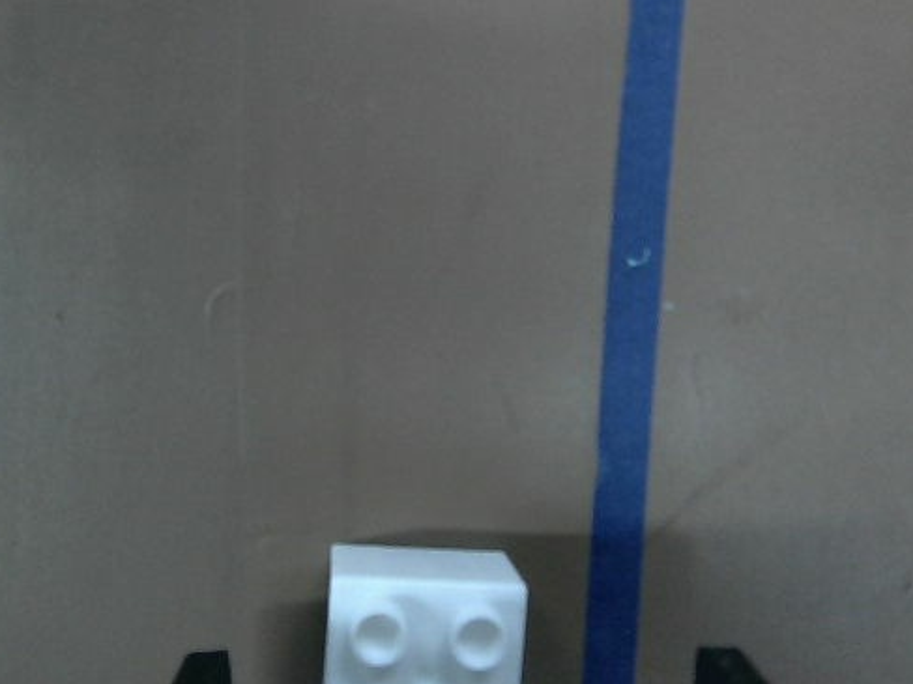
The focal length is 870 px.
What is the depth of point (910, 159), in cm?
16.5
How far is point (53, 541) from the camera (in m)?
0.157
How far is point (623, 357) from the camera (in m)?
0.163
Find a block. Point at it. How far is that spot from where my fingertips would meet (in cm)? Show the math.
Where the fingertips would meet: pixel (468, 672), depth ≈ 16.0 cm
Block: pixel (427, 621), depth ≈ 14.2 cm
Ahead = object depth − fingertip depth = 14.2 − 16.0 = -1.8 cm
Right of the fingertips ≈ -0.8 cm
Down from the fingertips ≈ -1.5 cm
Straight-line distance = √(ahead² + right² + down²) = √((-1.8)² + (-0.8)² + (-1.5)²) = 2.5 cm
